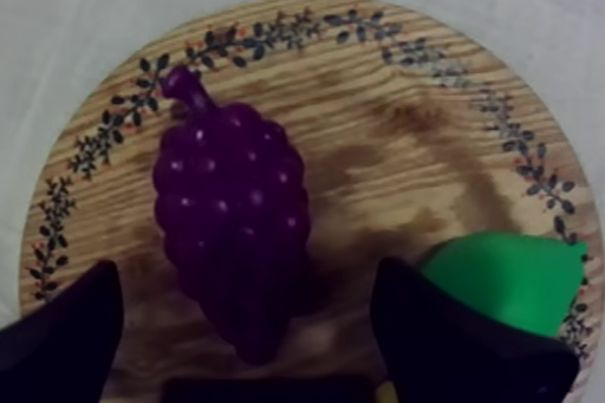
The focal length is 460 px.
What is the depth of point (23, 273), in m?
0.246
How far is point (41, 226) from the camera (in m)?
0.245
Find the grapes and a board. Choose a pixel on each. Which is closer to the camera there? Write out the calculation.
Grapes: pixel (229, 213), depth ≈ 18.0 cm
Board: pixel (383, 136), depth ≈ 22.0 cm
Comparison: 18.0 < 22.0
Answer: grapes
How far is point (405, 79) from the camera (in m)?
0.214
